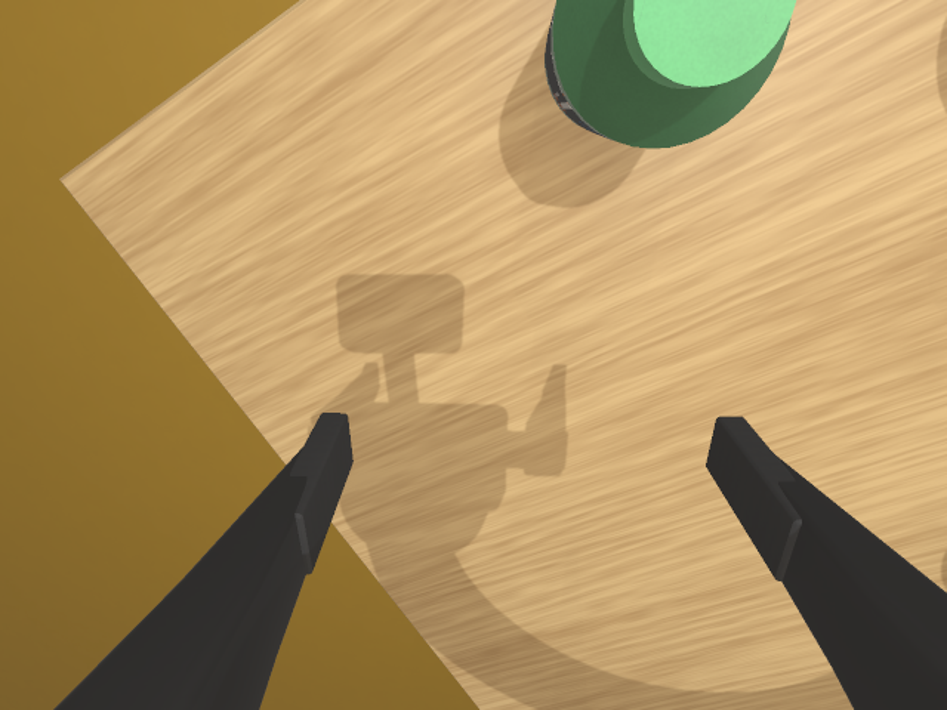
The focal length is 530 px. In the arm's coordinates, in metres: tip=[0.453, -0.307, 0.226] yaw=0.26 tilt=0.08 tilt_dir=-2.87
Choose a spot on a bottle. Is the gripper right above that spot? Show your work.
Bottle: at (666, 52)
Going straight down, the gripper lands at: (529, 271)
Offset right in the image ≈ 0.023 m
Offset up in the image ≈ 0.080 m
Image right, in the arm's axes = (cos(yaw), sin(yaw)) = (cos(0.26), sin(0.26)) = (0.966, 0.257)
Image up, in the arm's axes = (-sin(yaw), cos(yaw)) = (-0.257, 0.966)
Move = offset right × image right + offset up × image up = 0.023 × (0.966, 0.257) + 0.080 × (-0.257, 0.966) = (0.002, 0.083) m
Target = tip + move = (0.453, -0.307) + (0.002, 0.083) = (0.455, -0.224) m
Length of the move = √(0.002² + 0.083²) = 0.083 m
Lined up (within 0.02 m)? 0.083 ≥ 0.02, so no
